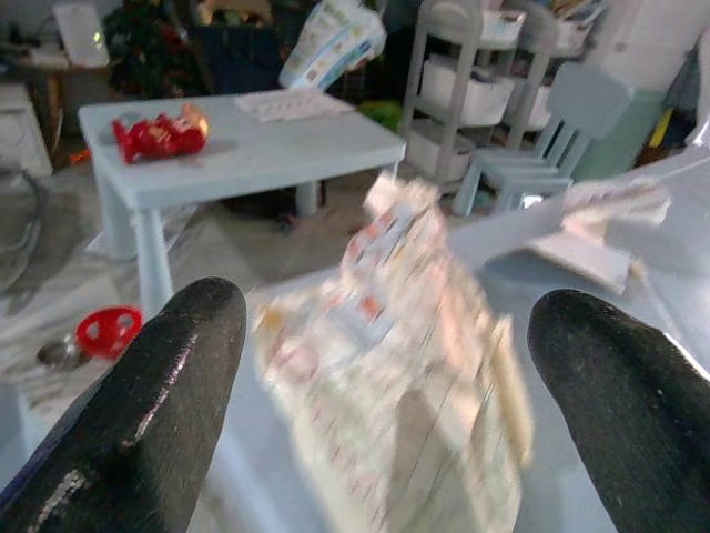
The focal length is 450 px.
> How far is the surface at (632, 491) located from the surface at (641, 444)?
About 8 millimetres
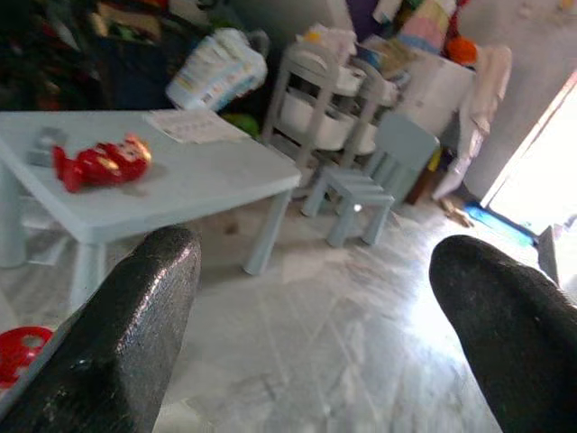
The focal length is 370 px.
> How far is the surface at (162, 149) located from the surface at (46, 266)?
About 519 millimetres
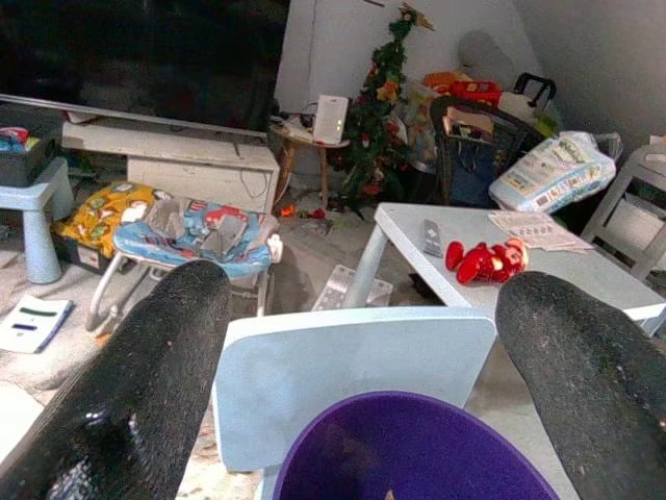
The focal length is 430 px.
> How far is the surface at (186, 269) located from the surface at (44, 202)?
About 1286 millimetres
